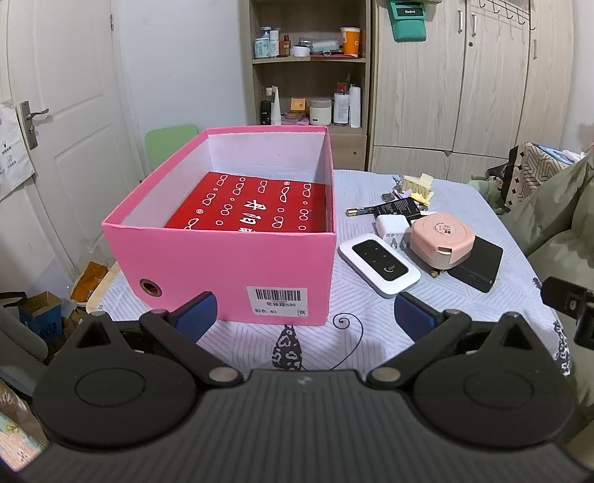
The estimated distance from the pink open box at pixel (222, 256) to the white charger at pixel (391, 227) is twenty-four centimetres.
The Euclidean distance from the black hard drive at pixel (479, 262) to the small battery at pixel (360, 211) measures nineteen centimetres.
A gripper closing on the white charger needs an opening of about four centimetres.
